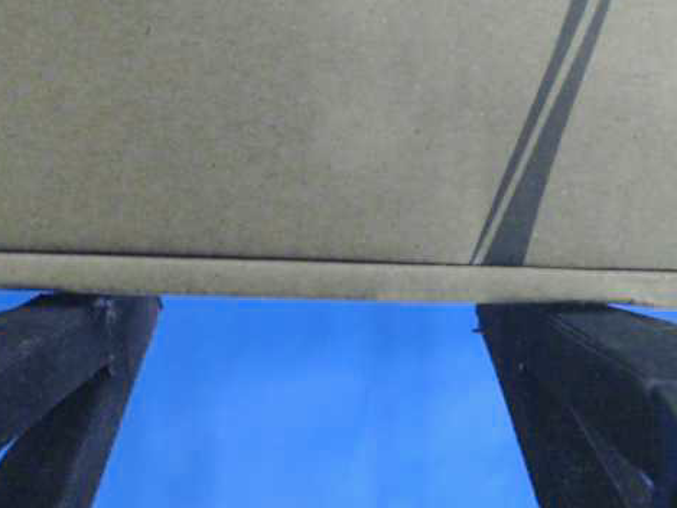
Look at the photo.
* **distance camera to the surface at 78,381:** 5.0 inches.
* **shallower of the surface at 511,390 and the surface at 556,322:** The surface at 556,322.
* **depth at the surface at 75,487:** 5.1 inches.
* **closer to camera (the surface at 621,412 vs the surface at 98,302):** The surface at 621,412.
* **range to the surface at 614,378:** 4.0 inches.
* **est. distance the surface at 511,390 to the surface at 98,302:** 2.5 inches.
